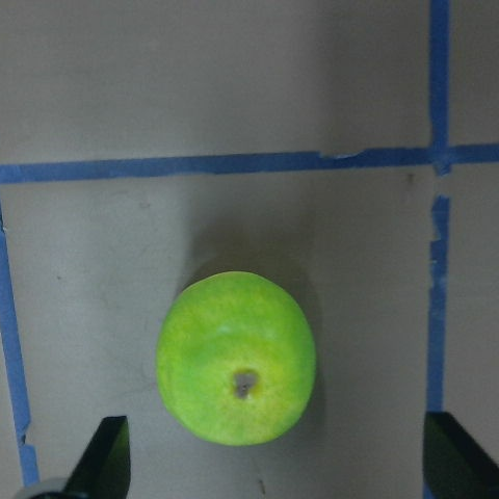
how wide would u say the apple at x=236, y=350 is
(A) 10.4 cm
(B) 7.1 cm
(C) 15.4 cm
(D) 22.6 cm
B
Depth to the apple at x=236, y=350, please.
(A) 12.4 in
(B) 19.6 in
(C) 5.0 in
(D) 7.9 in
D
